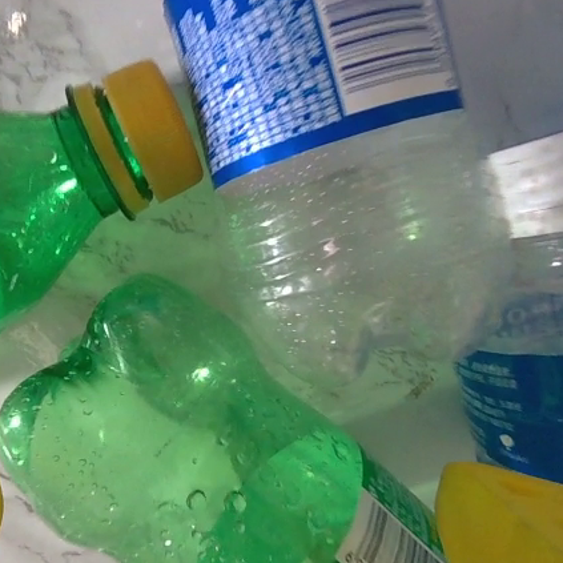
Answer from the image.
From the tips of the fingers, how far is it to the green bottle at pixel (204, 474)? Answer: 1.7 centimetres
